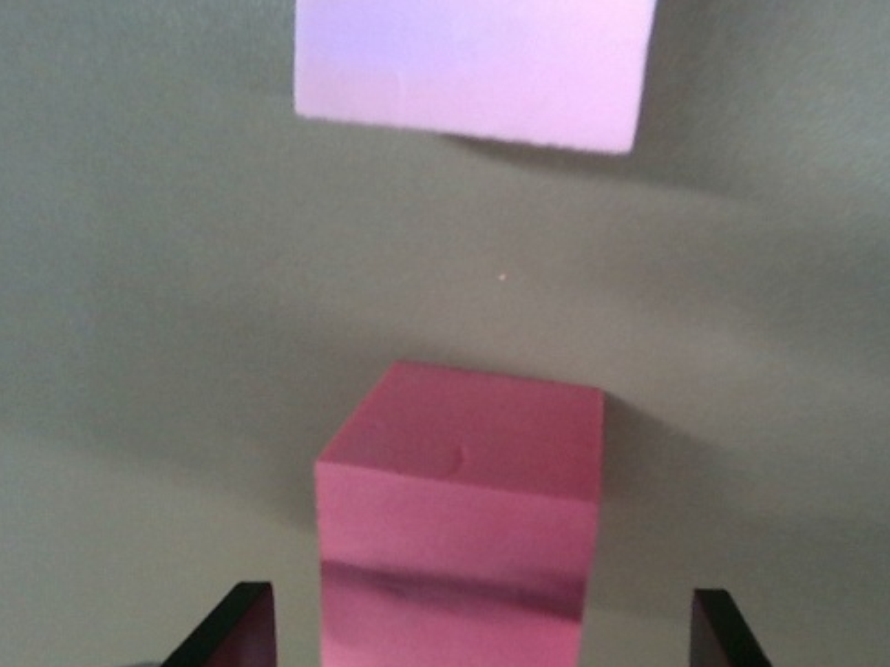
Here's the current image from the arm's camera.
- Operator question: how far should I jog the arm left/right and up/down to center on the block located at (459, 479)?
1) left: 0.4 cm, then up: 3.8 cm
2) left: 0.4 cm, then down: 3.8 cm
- 1
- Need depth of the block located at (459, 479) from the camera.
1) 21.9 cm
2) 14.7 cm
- 2
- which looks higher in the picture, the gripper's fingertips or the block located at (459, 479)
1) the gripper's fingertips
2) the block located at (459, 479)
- 2
